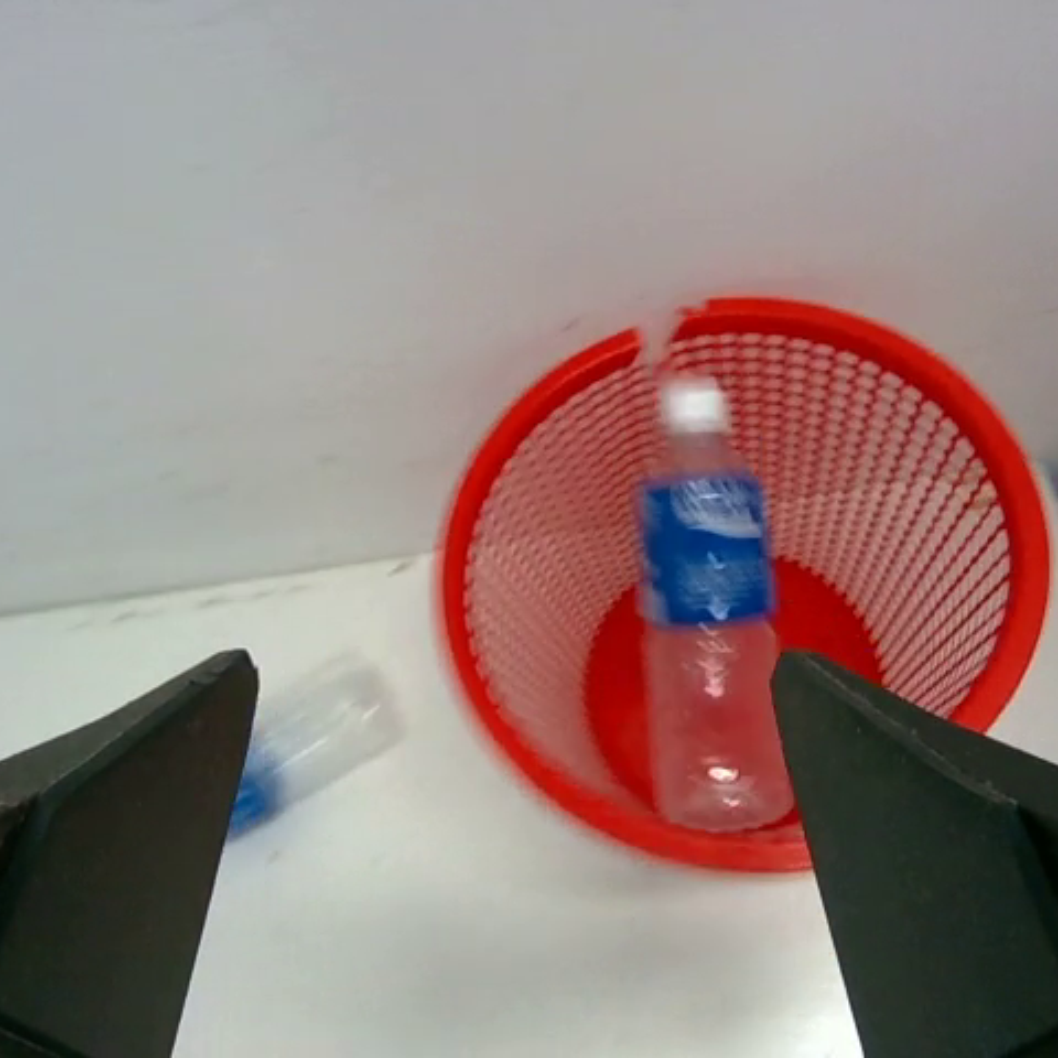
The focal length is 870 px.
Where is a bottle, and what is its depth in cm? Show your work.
Pixel: (710, 594)
Endpoints: (642, 610), (772, 598)
Size in the image = √((772 - 642)² + (610 - 598)²) = 131 px
Actual size ≈ 6.2 cm
Distance from the camera = focal length · actual size / size in the image = 870 · 6.2 / 131 = 41.2 cm
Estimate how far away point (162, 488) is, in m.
0.56
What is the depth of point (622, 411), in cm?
44.8
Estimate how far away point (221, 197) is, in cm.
36.5
